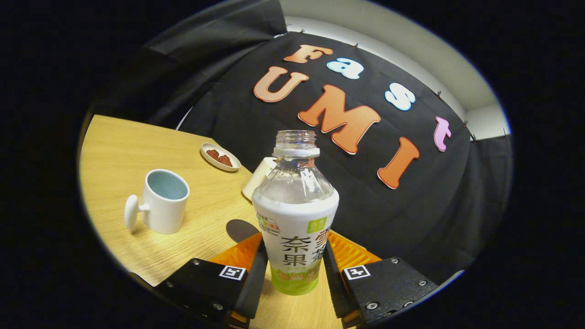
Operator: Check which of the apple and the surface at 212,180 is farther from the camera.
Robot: not found
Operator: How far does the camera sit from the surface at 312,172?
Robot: 0.094 m
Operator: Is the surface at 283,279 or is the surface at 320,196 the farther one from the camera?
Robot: the surface at 283,279
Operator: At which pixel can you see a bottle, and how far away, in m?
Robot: 295,228, 0.082 m
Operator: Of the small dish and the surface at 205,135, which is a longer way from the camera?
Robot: the surface at 205,135
